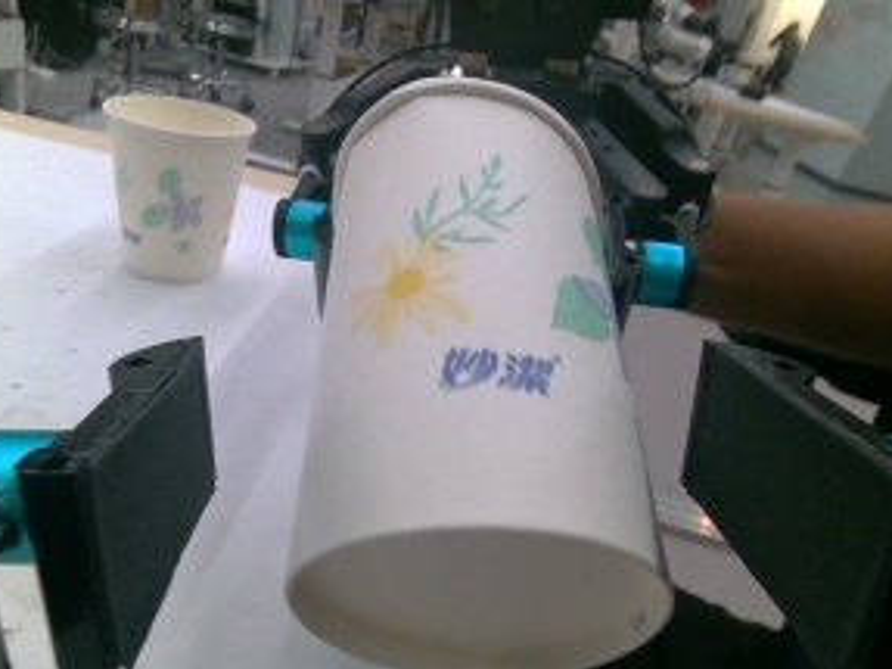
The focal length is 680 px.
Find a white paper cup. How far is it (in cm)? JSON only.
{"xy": [181, 138], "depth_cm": 31.1}
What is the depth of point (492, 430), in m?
0.092
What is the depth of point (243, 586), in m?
0.200
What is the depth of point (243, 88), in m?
3.573
